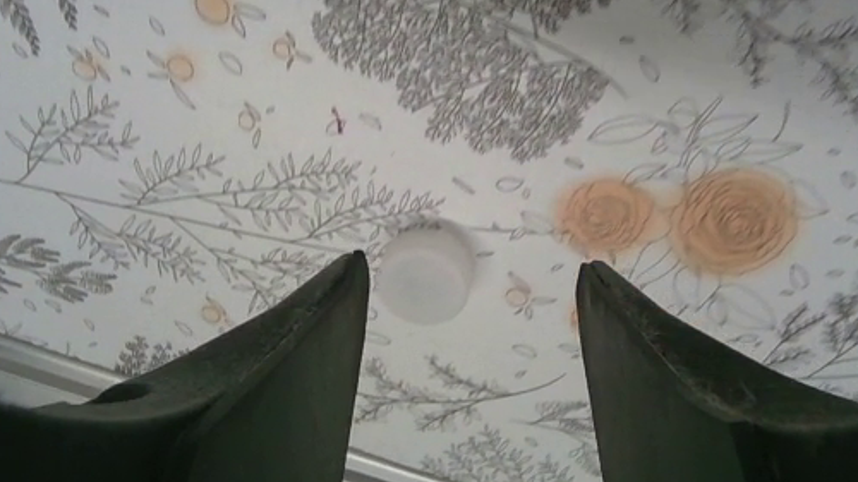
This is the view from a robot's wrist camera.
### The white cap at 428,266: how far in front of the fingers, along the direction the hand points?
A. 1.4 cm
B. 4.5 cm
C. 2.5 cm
B. 4.5 cm

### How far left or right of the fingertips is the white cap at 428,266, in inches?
left 0.6 in

